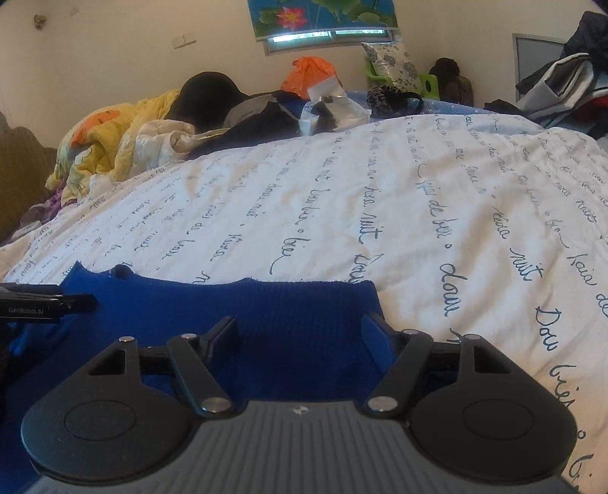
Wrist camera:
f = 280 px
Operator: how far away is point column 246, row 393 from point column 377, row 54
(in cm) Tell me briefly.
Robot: approx 240.6 centimetres
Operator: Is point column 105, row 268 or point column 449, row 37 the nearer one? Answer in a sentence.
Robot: Point column 105, row 268 sits closer.
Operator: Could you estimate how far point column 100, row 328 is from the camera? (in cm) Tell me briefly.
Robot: 17.8 centimetres from the camera.
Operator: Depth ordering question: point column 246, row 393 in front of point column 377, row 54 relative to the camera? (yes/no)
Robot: Yes.
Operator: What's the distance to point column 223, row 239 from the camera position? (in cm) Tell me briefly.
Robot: 28.7 centimetres from the camera.
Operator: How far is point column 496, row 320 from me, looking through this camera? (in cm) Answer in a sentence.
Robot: I'd estimate 13.8 centimetres.
